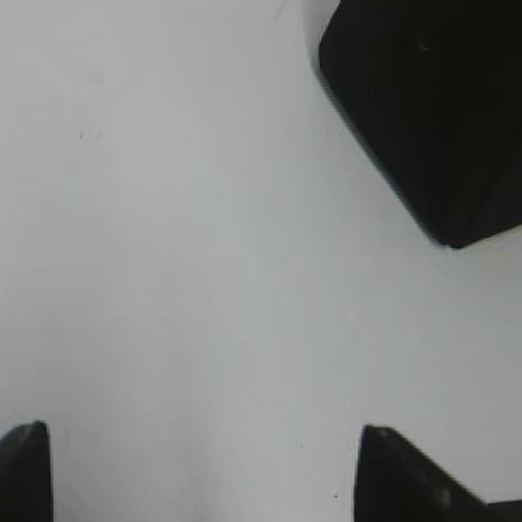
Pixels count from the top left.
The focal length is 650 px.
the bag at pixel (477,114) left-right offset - Right 6 inches.
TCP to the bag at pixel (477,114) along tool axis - 9 inches.
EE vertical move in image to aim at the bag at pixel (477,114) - Up.
